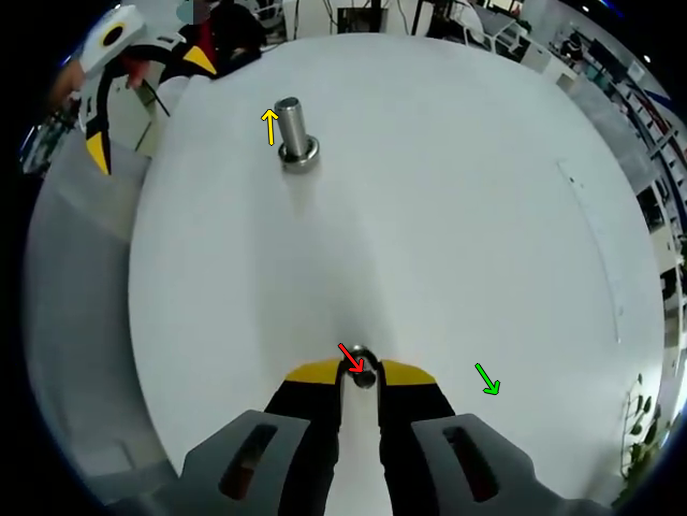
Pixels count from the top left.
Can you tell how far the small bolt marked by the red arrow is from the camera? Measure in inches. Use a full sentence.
The estimated depth of the small bolt marked by the red arrow from the camera is 4.5 in.
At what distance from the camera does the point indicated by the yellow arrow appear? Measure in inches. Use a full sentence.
The point indicated by the yellow arrow has a depth from the camera of 8.3 in.
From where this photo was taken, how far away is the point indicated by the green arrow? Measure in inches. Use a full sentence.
The point indicated by the green arrow is at a depth of 5.0 in.
